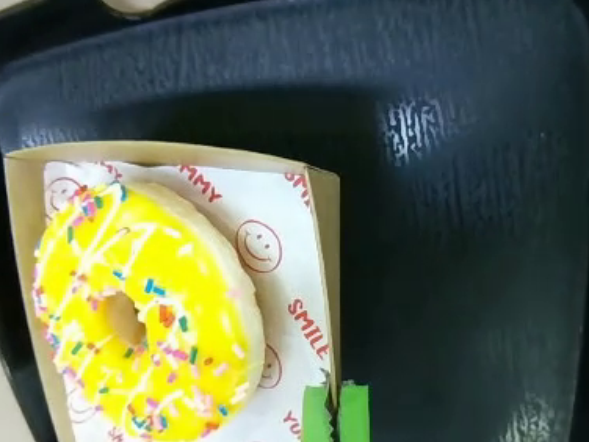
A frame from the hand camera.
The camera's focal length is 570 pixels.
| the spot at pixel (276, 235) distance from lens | 15.7 cm |
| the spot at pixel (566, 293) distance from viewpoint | 18.7 cm |
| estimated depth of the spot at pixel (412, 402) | 22.1 cm |
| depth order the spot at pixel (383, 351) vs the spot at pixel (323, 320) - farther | The spot at pixel (383, 351) |
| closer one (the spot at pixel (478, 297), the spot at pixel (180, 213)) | The spot at pixel (180, 213) |
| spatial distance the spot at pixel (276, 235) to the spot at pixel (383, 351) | 8.5 cm |
